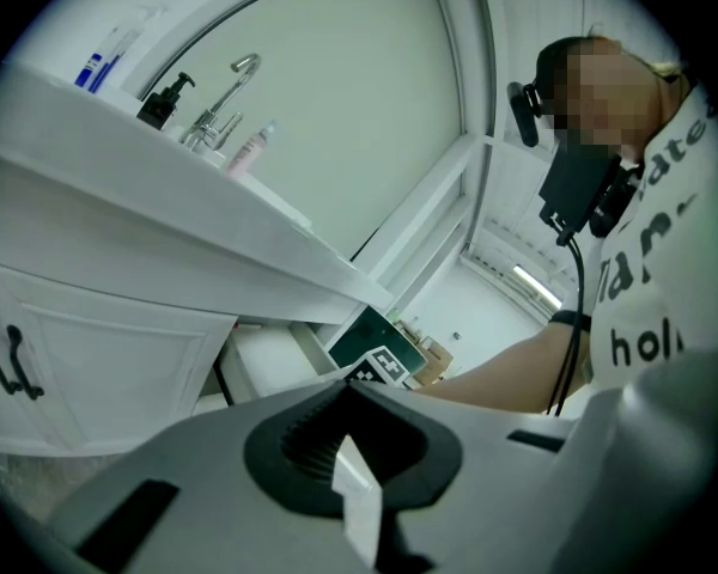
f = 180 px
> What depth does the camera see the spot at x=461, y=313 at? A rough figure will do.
3.7 meters
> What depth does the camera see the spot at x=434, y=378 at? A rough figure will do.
2.5 meters
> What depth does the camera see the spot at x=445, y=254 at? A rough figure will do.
2.9 meters
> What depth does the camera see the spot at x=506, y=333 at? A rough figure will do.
3.3 meters
